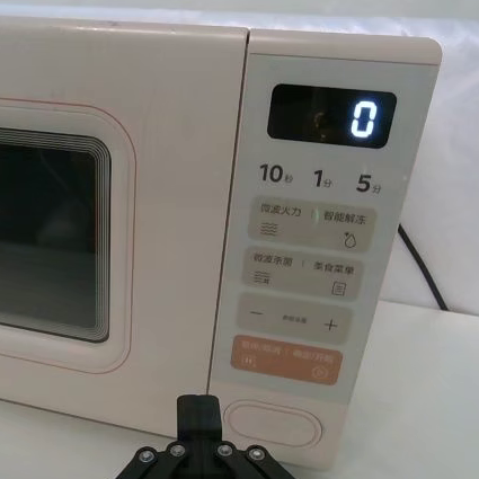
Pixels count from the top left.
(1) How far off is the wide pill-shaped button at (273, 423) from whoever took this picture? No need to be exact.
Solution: 10in
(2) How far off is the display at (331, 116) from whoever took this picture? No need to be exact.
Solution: 8in
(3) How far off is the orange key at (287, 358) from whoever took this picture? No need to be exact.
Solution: 10in
